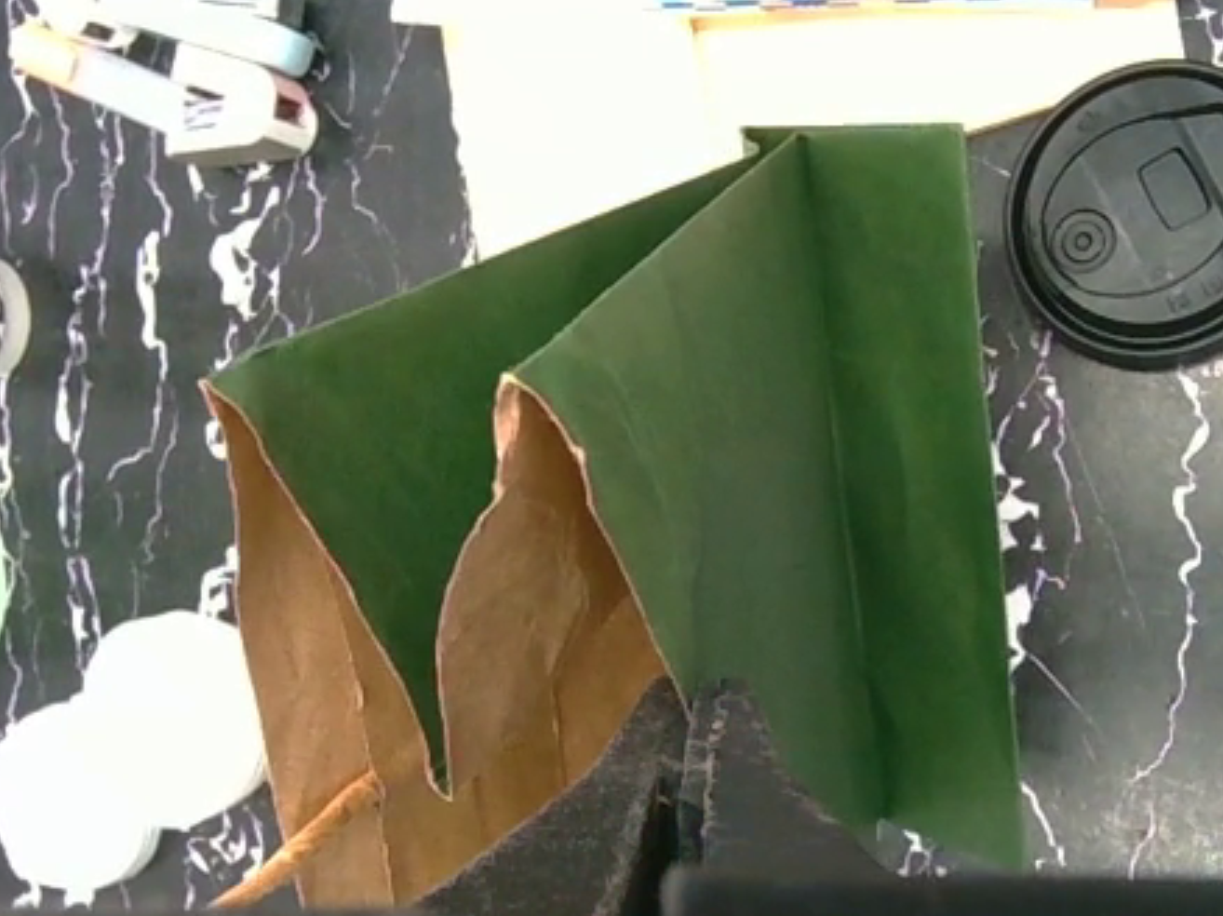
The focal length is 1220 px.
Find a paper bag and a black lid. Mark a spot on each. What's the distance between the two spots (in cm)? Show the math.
Paper bag: pixel (610, 467), depth ≈ 12.7 cm
Black lid: pixel (1160, 185), depth ≈ 35.1 cm
Gap in the image plane ≈ 16.6 cm
Depth gap = 35.1 − 12.7 = 22.4 cm
Total distance = √(gap in the image plane² + depth gap²) = √(16.6² + 22.4²) = 27.9 cm
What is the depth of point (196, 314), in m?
0.546
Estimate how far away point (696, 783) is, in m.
0.107
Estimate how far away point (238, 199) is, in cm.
53.1
